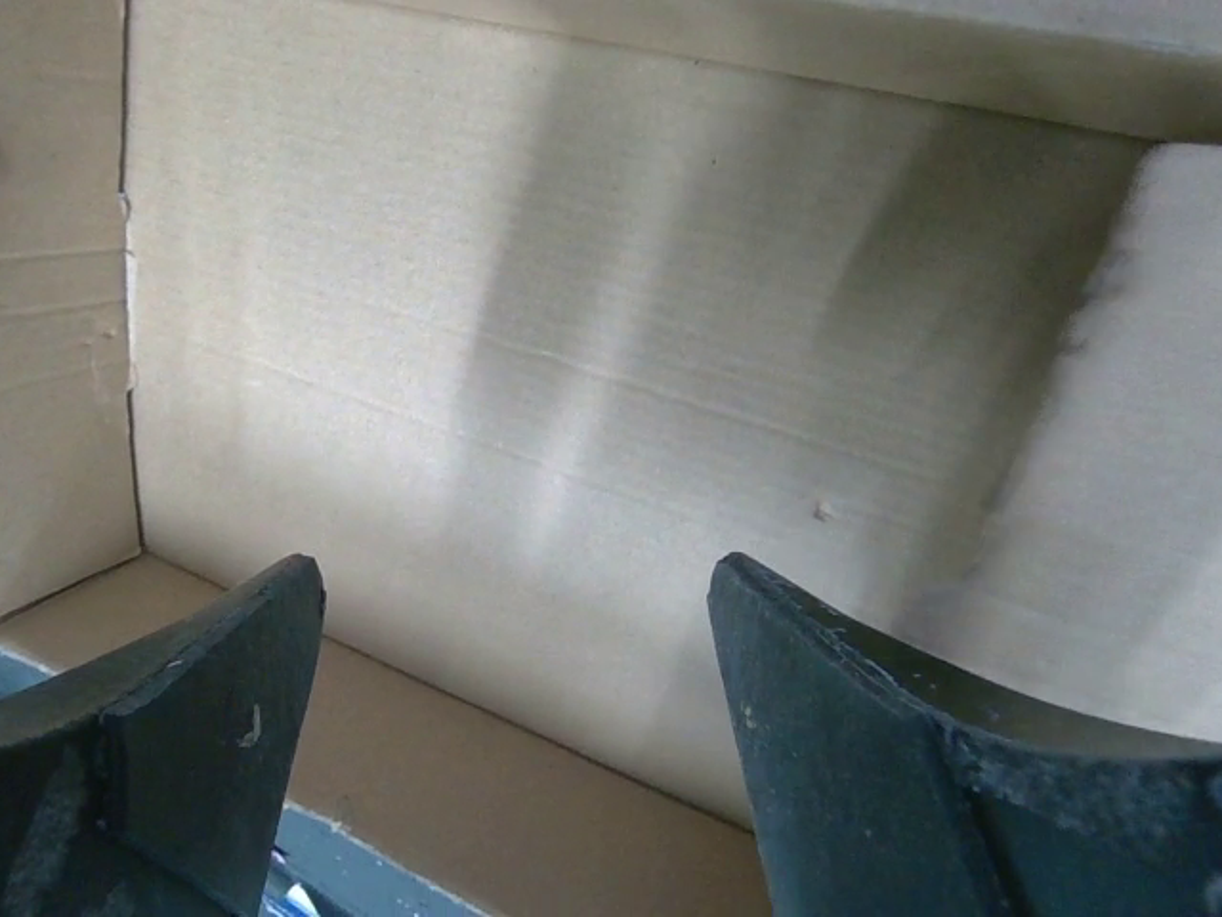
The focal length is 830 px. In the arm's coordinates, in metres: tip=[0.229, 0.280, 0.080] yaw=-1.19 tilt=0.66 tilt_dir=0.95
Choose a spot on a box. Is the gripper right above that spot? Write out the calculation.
Box: pixel (508, 304)
Where the gripper would land: (616, 465)
Error right in the picture ≈ -0.029 m
Error up in the picture ≈ 0.038 m
Picture right, in the arm's axes = (cos(yaw), sin(yaw)) = (cos(-1.19), sin(-1.19)) = (0.372, -0.928)
Picture up, in the arm's axes = (-sin(yaw), cos(yaw)) = (0.928, 0.372)
Move = error right * picture right + error up * picture up = -0.029 * (0.372, -0.928) + 0.038 * (0.928, 0.372) = (0.024, 0.041) m
Goal = tip + move = (0.229, 0.280) + (0.024, 0.041) = (0.253, 0.321) m
Distance to move = sqrt(0.024^2 + 0.041^2) = 0.048 m
Lined up (within 0.02 m)? 0.048 >= 0.02, so no
